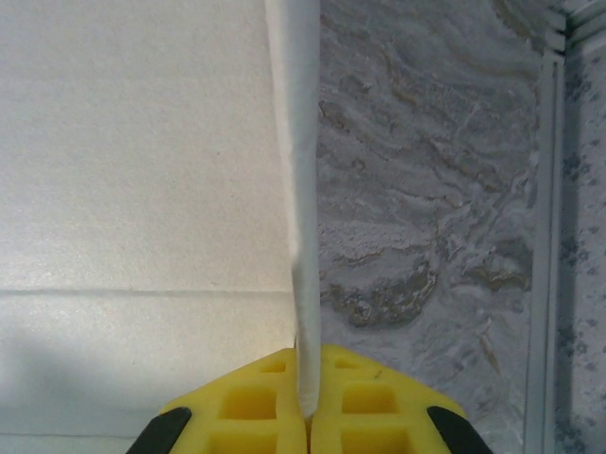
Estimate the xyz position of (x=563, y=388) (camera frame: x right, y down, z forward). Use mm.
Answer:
(325, 202, 458)

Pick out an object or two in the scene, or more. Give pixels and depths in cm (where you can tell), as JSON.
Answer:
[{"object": "rail", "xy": [544, 236], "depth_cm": 43.6}, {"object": "flat panel", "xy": [142, 189]}]

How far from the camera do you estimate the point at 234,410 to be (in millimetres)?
71

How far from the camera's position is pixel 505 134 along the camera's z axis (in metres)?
0.420

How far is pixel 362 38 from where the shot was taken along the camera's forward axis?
1.206ft

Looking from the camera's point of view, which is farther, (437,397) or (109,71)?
(109,71)

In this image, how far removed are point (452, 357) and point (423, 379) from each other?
0.129 ft

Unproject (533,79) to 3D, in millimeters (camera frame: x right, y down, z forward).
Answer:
(278, -179, 443)

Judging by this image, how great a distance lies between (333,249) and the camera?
33.9 centimetres

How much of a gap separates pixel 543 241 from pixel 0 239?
497mm

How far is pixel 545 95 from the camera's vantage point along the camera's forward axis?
1.493 ft

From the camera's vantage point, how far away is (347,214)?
0.347 metres

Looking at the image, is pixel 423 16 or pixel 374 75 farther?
pixel 423 16

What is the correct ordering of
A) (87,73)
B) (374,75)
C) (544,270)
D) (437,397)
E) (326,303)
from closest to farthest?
(437,397) → (87,73) → (326,303) → (374,75) → (544,270)

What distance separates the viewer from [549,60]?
0.468 meters

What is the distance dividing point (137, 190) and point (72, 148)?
0.116 ft

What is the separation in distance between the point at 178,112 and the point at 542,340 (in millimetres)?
449

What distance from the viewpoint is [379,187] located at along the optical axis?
0.360 metres
